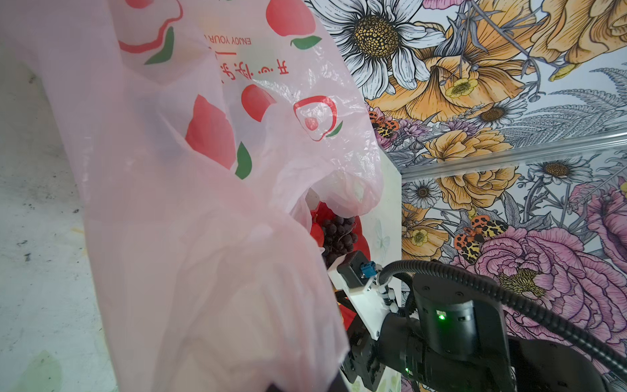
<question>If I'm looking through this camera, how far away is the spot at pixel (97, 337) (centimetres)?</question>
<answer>19.8 cm, roughly.</answer>
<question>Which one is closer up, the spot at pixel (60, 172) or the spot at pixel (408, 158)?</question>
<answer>The spot at pixel (60, 172) is nearer.</answer>
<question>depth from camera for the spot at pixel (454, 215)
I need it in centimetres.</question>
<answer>About 80.7 cm.</answer>
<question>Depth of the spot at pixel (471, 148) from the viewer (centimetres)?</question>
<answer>75.9 cm or so.</answer>
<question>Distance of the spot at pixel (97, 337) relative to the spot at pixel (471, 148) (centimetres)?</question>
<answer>My estimate is 94.7 cm.</answer>
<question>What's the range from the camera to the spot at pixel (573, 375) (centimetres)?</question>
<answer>Roughly 19.2 cm.</answer>
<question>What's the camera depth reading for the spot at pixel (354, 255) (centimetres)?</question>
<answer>Somewhere near 28.1 cm.</answer>
